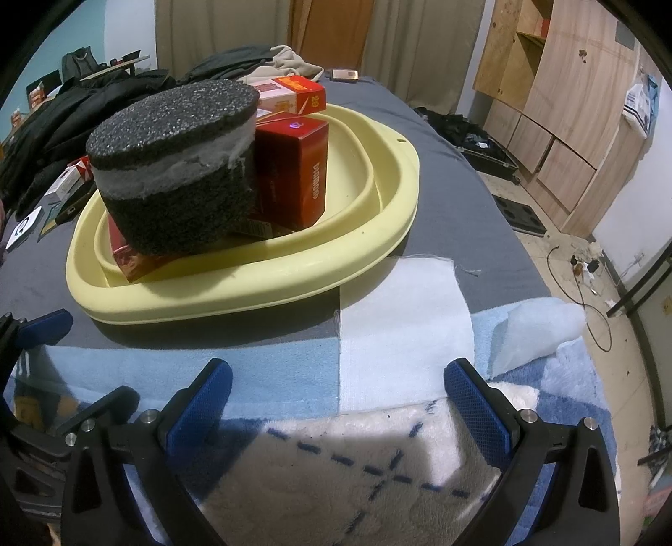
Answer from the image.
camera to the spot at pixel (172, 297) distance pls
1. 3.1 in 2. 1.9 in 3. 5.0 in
1
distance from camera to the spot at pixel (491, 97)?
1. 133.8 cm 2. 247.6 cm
1
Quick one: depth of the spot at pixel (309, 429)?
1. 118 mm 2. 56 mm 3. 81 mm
3
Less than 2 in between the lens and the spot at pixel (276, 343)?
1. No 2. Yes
1
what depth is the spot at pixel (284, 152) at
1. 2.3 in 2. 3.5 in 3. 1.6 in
2
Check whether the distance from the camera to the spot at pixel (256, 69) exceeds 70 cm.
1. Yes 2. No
2
